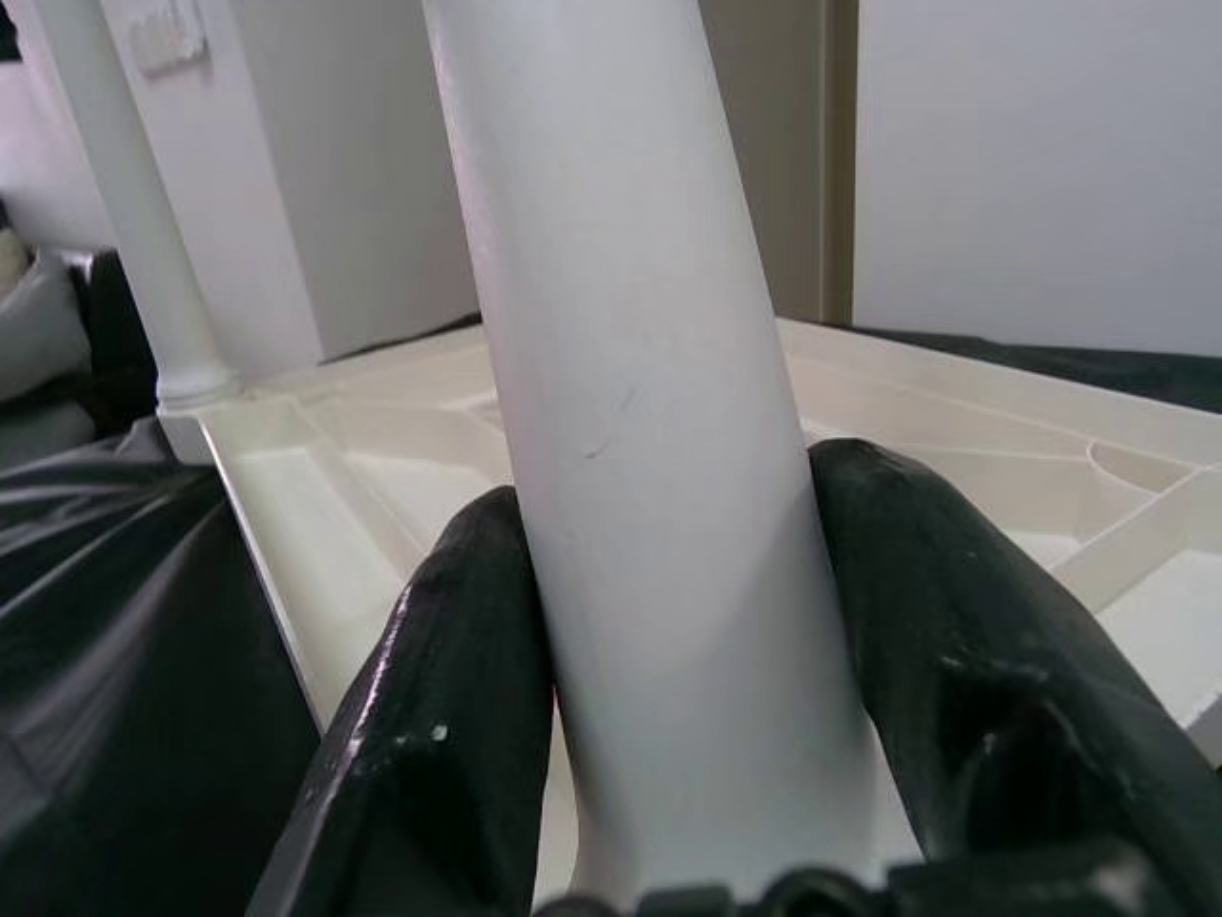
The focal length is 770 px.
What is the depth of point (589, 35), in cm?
8.1
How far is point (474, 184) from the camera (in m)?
0.087
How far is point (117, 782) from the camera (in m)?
0.207
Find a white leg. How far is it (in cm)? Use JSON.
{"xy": [715, 721], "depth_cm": 7.7}
